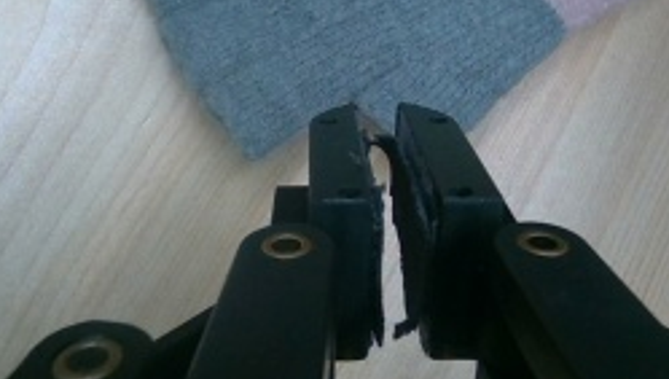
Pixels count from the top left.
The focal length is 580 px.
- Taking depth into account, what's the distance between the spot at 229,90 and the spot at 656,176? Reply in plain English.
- Estimated: 138 millimeters.
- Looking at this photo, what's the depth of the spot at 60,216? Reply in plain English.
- Looks like 156 millimeters.
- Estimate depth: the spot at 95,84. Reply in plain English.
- About 163 millimeters.
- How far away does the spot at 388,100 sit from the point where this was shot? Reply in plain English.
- Approximately 174 millimeters.
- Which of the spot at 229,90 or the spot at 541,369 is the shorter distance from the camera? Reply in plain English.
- Pretty sure it's the spot at 541,369.
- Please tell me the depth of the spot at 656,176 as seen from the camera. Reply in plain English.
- Somewhere near 187 millimeters.
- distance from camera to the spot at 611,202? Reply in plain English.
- Its depth is about 183 millimeters.
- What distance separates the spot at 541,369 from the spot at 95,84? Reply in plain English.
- About 143 millimeters apart.
